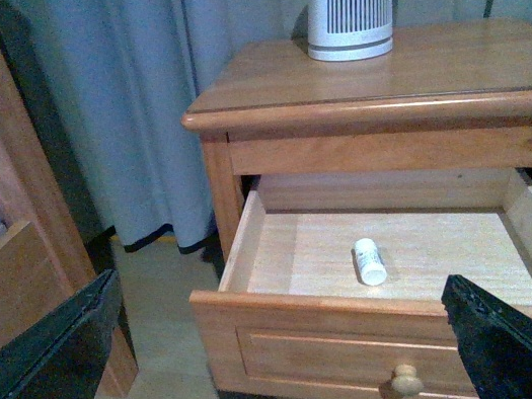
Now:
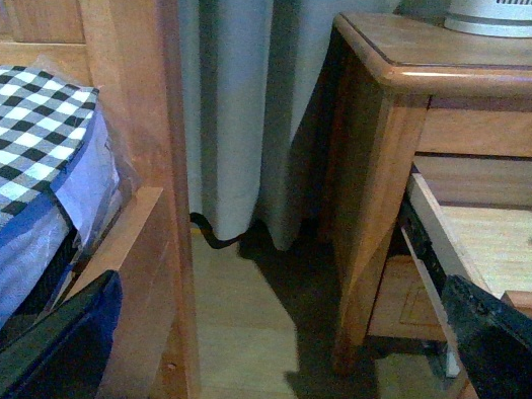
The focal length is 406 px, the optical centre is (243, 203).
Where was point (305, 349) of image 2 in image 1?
hidden
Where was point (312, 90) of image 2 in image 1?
hidden
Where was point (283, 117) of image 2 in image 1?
hidden
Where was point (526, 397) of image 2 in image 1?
on the gripper
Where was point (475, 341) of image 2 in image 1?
on the gripper
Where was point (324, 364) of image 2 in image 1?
out of view
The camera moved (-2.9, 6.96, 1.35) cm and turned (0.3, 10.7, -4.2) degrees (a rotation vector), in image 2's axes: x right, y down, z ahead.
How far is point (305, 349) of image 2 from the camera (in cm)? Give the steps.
Same point in image 1: hidden, so can't triangulate
Estimated depth ≈ 68.9 cm
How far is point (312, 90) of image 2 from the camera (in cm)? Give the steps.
Same point in image 1: hidden, so can't triangulate
Estimated depth ≈ 73.5 cm
